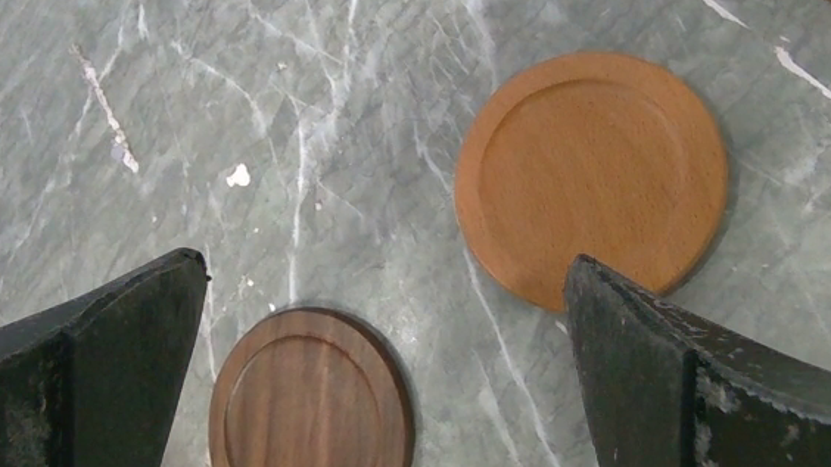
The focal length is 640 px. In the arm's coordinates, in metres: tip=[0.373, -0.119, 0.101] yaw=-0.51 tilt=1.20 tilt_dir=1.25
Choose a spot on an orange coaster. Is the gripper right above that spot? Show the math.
Orange coaster: at (593, 168)
Going straight down, the gripper lands at: (495, 299)
Gap right in the picture ≈ 0.038 m
Gap up in the picture ≈ 0.042 m
Picture right, in the arm's axes = (cos(yaw), sin(yaw)) = (cos(-0.51), sin(-0.51)) = (0.873, -0.488)
Picture up, in the arm's axes = (-sin(yaw), cos(yaw)) = (0.488, 0.873)
Move = gap right · picture right + gap up · picture up = 0.038 · (0.873, -0.488) + 0.042 · (0.488, 0.873) = (0.054, 0.018) m
New position = tip + move = (0.373, -0.119) + (0.054, 0.018) = (0.427, -0.101) m
Distance to move = √(0.054² + 0.018²) = 0.057 m
Lined up (within 0.02 m)? 0.057 ≥ 0.02, so no
